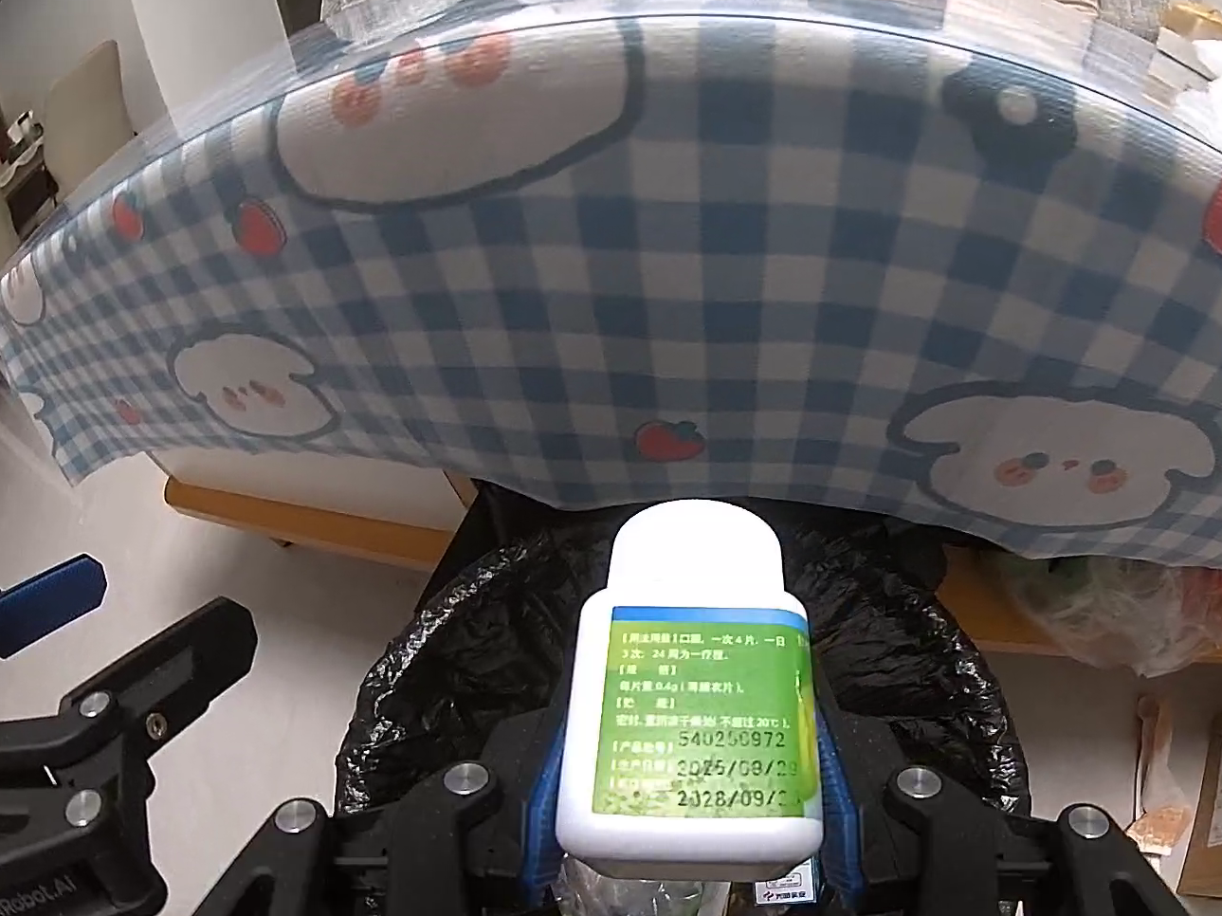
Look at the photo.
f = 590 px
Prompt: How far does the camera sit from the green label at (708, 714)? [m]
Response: 0.084 m.

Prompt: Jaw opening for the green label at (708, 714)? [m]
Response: 0.032 m.

